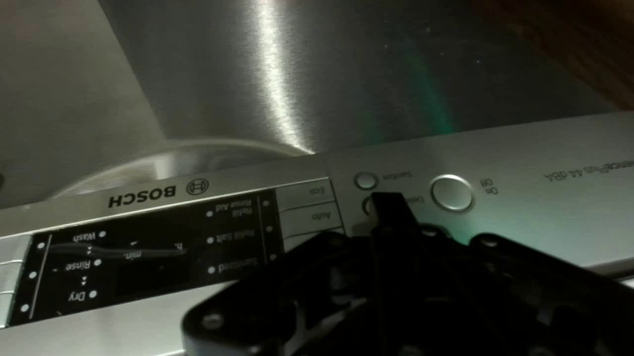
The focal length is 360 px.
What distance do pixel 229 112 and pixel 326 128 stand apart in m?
0.076

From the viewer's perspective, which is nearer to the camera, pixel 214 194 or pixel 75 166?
pixel 214 194

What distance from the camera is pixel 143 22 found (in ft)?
1.296

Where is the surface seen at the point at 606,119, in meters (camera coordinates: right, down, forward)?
(0.177, -0.037, 0.224)

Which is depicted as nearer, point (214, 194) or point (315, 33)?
point (214, 194)

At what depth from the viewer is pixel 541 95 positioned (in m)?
0.258

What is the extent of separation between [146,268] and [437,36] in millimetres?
300

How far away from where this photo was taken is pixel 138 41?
362 mm

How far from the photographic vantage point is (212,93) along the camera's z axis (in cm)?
28.7

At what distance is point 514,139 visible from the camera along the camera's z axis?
0.212 m

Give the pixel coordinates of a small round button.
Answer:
(366, 204)

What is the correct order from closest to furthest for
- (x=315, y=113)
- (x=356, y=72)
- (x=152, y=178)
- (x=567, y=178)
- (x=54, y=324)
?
(x=54, y=324)
(x=567, y=178)
(x=152, y=178)
(x=315, y=113)
(x=356, y=72)

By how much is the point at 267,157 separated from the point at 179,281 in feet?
0.313

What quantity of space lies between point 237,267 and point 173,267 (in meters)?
0.029

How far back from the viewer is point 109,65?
13.02 inches

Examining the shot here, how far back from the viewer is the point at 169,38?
361 mm

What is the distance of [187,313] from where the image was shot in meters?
0.087

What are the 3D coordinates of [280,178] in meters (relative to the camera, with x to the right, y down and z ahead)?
(-0.021, -0.001, 0.194)
